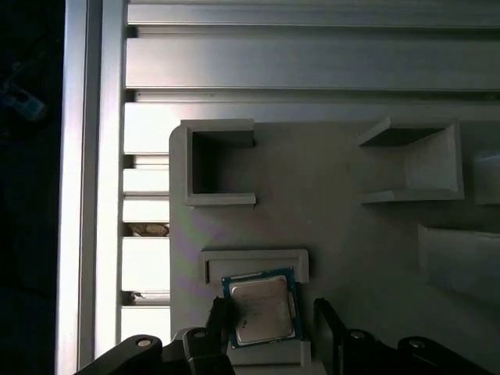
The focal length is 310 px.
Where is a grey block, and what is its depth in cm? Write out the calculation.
Location: (458, 259)
Edge pixels: (456, 290), (462, 230)
Size in the image = √((462 - 456)² + (290 - 230)²) = 60 px
Physical size ≈ 3.0 cm
Distance = focal length · physical size / size in the image = 310 · 3.0 / 60 = 15.5 cm
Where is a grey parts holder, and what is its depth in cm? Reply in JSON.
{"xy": [424, 151], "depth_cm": 15.7}
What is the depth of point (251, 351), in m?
0.162
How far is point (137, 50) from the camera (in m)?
0.185
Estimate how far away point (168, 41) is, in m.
0.186
